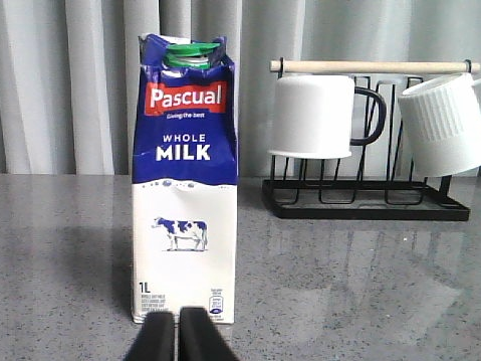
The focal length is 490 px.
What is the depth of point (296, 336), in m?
0.35
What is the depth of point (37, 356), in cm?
32.5
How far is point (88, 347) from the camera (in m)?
0.33
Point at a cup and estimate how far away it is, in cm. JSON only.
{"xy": [445, 130], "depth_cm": 53.8}
